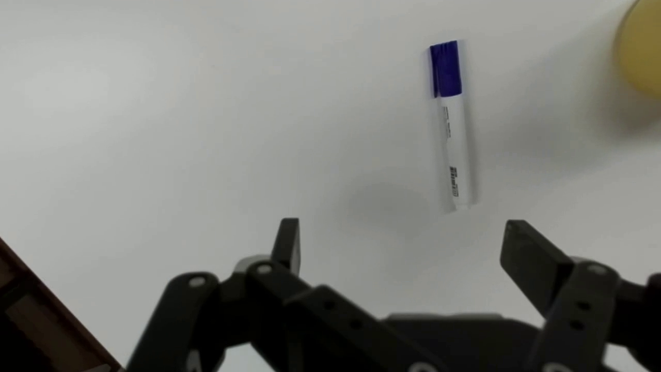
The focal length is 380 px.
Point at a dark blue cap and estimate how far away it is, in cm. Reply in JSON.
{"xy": [444, 50], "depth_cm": 27.0}
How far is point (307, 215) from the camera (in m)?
0.339
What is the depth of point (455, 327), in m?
0.093
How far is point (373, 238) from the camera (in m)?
0.343
